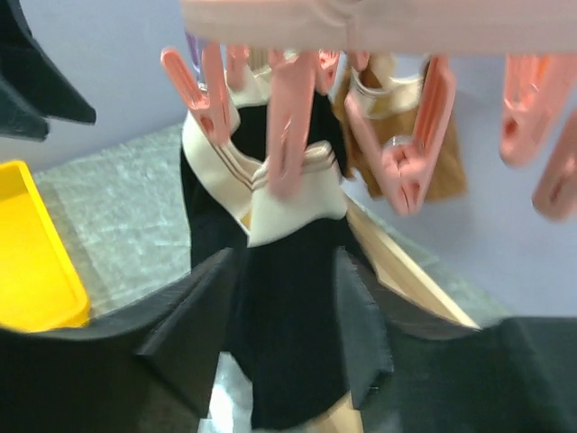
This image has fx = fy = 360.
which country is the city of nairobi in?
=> nairobi is in kenya.
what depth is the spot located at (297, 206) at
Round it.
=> Estimated at 18 centimetres.
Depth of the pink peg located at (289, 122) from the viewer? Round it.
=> Its depth is about 15 centimetres.
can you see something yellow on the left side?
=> yes, there's a yellow plastic object at the left edge.
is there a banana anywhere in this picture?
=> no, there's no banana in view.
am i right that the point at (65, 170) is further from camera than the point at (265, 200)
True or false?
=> True.
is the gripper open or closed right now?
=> it's open
